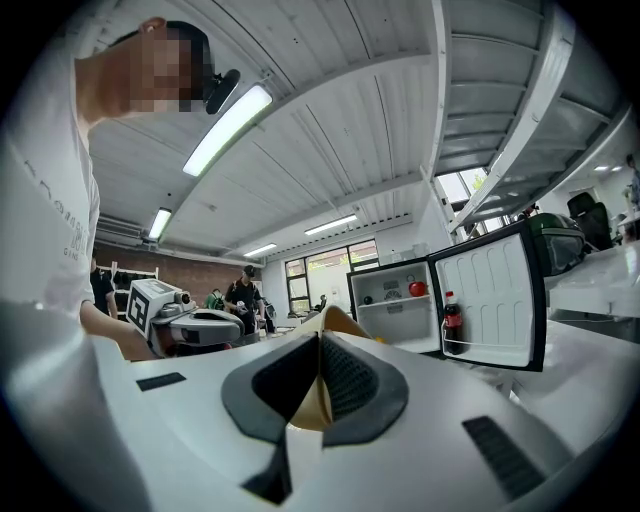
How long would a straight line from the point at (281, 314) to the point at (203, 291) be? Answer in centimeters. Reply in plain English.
Straight-line distance, the point at (281, 314) to the point at (203, 291): 251.6 cm.

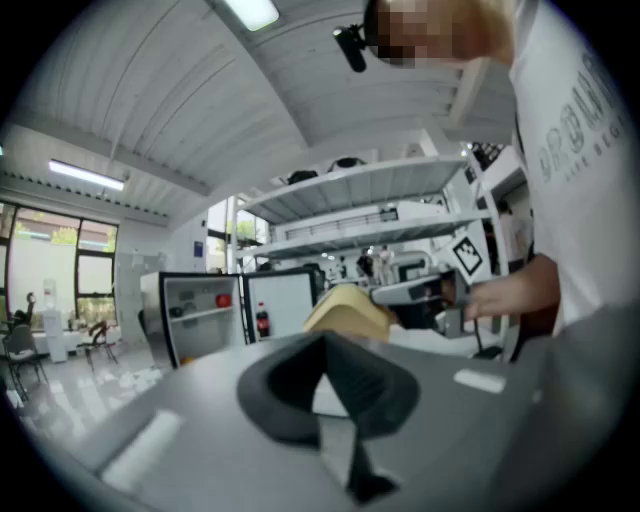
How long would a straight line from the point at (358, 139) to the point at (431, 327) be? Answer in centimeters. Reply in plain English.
Straight-line distance, the point at (358, 139) to the point at (431, 327): 202.1 cm.

